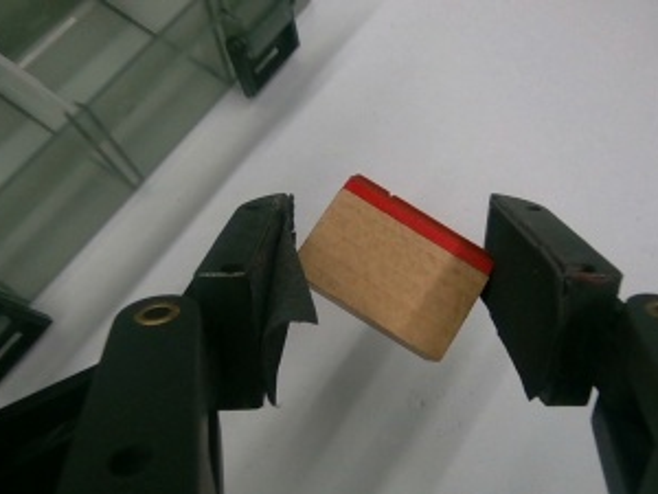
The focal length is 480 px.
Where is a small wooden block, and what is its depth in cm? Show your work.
Position in the image: (391, 264)
Edge pixels: (319, 222), (467, 312)
Span in the image = sqrt((467 - 319)^2 + (312 - 222)^2) = 173 px
Real span: about 3.2 cm
Distance = focal length * real span / span in the image = 480 * 3.2 / 173 = 8.9 cm
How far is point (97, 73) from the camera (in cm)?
16.0
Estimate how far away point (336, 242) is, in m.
0.09
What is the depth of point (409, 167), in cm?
16.2
